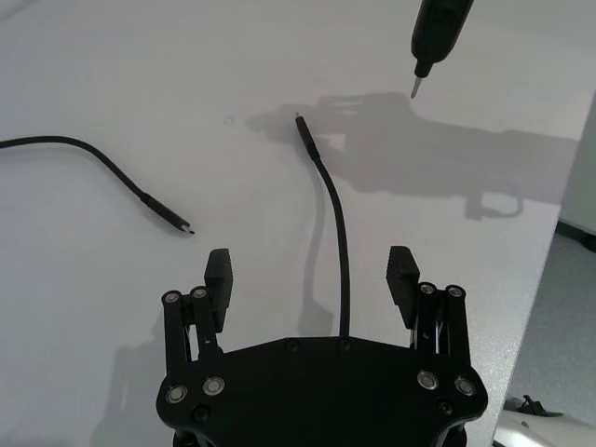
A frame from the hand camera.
Pixel (293, 50) lies at roughly 33.1cm from the camera.
As the crow flies, pixel (291, 277) to pixel (349, 186) is 7.9cm.
Pixel (184, 150) appears at a camera distance of 26.5cm.
